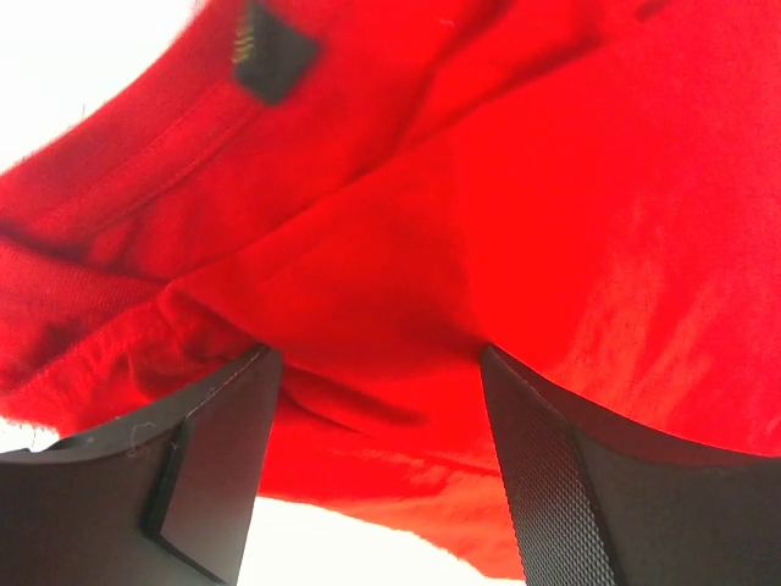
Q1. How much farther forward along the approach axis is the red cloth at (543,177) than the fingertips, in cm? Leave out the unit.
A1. 2.0

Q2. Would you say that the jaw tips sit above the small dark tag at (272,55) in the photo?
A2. no

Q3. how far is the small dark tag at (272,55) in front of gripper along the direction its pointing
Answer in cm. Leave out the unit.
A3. 2.4

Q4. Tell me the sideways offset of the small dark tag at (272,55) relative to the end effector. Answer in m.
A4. 0.022 left

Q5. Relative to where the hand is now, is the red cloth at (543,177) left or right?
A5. right

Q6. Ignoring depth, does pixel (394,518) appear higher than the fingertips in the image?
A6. no

